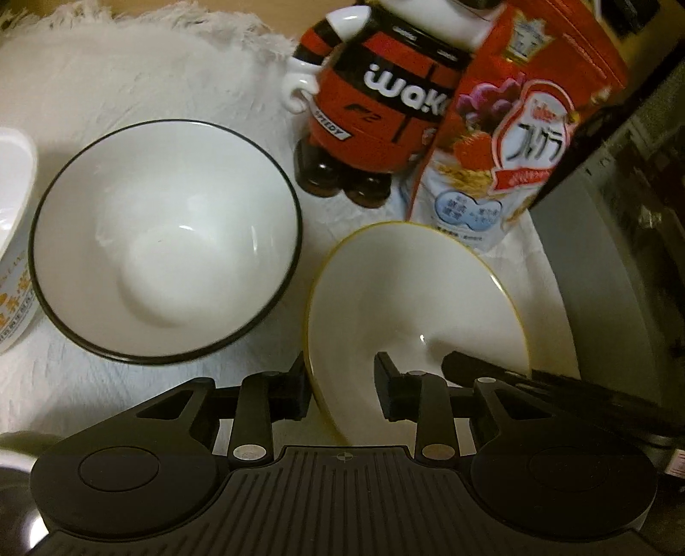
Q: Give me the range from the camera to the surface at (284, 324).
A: about 20.4 cm
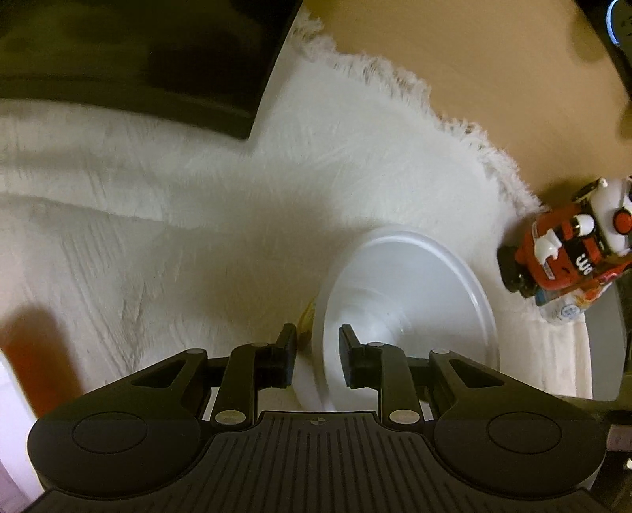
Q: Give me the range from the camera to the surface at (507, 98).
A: about 22.9 cm
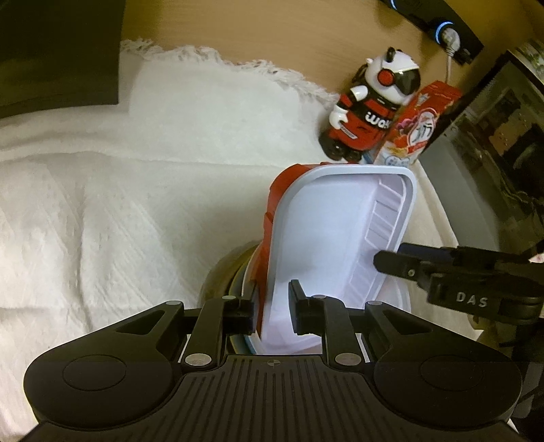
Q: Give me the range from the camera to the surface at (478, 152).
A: about 43.5 cm
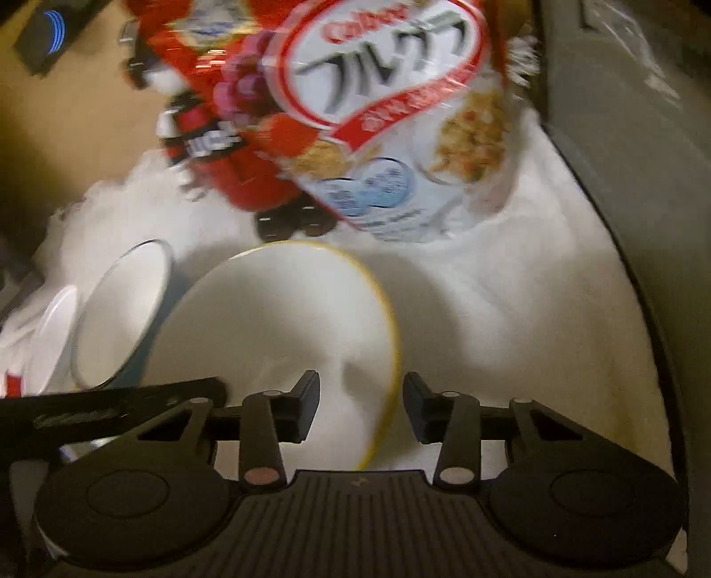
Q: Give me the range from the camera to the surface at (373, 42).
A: about 14.7 cm
